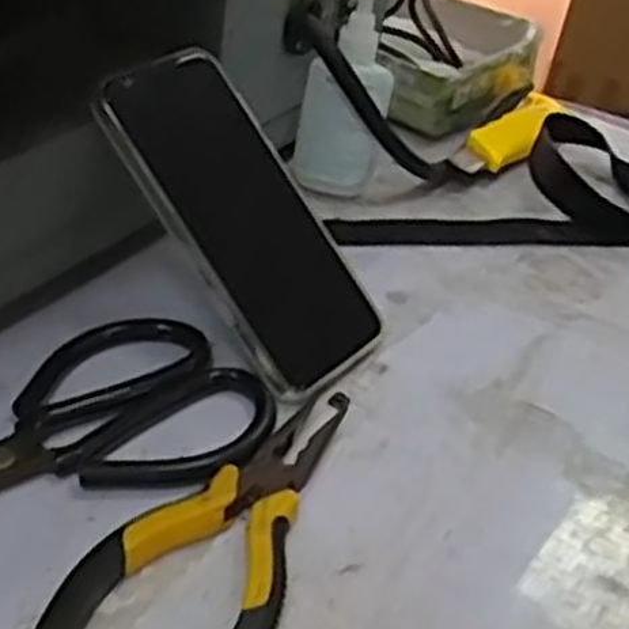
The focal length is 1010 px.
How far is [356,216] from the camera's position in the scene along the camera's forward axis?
0.59 metres

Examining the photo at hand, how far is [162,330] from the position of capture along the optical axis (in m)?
0.46

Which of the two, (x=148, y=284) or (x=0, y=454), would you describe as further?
(x=148, y=284)

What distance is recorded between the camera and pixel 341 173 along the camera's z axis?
23.36 inches

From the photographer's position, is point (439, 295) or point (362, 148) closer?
point (439, 295)

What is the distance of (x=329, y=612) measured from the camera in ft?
1.17

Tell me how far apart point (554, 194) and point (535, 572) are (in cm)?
28.9

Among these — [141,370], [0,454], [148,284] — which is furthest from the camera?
[148,284]

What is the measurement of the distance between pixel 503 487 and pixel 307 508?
8.6 cm

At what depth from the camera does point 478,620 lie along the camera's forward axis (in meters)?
0.36

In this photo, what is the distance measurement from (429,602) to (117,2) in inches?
13.00

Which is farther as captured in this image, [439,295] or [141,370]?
[439,295]

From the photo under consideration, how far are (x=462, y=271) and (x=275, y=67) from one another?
0.16m

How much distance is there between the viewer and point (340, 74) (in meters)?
0.57

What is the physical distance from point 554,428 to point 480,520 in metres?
0.07

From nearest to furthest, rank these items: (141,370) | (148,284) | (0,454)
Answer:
(0,454), (141,370), (148,284)

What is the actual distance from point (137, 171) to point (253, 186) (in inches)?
2.24

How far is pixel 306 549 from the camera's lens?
0.37 meters

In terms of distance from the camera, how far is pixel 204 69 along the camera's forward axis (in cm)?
47.4

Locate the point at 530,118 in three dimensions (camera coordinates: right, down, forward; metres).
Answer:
(0.141, -0.129, 0.678)

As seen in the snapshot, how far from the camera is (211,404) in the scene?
435 millimetres

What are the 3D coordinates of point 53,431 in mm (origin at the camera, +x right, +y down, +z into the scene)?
(-103, 46, 393)

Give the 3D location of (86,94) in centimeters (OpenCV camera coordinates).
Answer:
(-9.9, -9.5, 42.8)
